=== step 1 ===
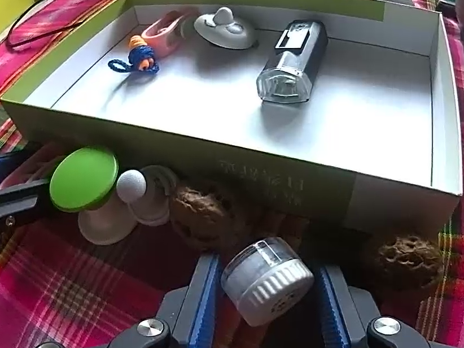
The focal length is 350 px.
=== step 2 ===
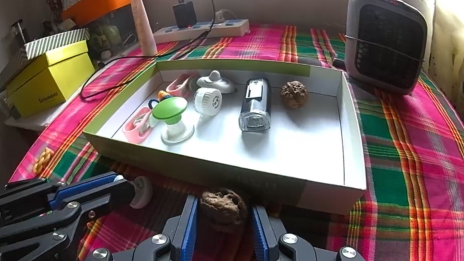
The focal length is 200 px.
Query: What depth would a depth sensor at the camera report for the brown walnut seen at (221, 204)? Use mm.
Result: 104 mm
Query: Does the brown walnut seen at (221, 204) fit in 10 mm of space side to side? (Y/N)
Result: N
